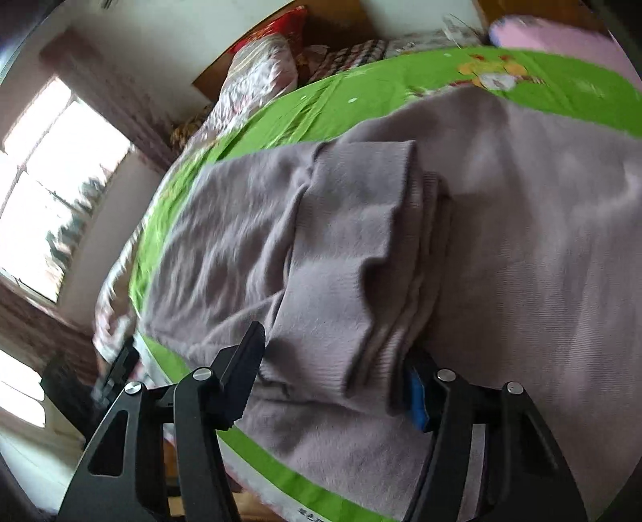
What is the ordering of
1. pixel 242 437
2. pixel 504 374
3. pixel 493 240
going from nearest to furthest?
pixel 504 374 < pixel 493 240 < pixel 242 437

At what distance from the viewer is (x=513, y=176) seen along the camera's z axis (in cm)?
12.0

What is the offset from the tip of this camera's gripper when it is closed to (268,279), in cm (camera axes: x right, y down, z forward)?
(-3.3, -2.9, 1.6)

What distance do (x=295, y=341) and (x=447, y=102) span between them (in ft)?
0.70

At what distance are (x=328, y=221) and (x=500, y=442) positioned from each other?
0.413ft

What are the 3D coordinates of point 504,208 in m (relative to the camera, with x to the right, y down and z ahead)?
(0.111, -0.036, 0.119)

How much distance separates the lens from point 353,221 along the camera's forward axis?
122 millimetres

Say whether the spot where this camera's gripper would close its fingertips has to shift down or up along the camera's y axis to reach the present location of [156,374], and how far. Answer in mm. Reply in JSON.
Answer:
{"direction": "down", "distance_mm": 110}

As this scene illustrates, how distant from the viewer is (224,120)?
4.029 ft

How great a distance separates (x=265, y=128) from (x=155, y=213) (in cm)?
38.0

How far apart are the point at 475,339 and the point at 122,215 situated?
245.6cm

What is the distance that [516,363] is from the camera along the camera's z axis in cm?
8.8

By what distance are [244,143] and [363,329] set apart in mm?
468

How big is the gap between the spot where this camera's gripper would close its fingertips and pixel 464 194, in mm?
123

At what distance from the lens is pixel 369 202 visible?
123 mm

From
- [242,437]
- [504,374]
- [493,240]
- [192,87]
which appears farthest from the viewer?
[192,87]

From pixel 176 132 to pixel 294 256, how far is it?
224.8 centimetres

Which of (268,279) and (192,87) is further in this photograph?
(192,87)

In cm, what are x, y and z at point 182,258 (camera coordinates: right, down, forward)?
(-13.6, -0.8, 21.5)

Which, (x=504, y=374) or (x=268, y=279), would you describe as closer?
(x=504, y=374)

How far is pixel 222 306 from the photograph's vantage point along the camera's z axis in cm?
17.3

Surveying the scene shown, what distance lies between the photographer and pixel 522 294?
9.8cm

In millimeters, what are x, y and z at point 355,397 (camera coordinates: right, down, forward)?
(13, 54, 91)

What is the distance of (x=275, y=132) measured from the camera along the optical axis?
378mm

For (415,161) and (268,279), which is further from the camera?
(268,279)

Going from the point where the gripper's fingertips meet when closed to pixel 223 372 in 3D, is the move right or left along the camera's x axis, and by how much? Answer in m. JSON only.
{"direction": "left", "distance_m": 0.036}

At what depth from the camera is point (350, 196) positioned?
0.13 m
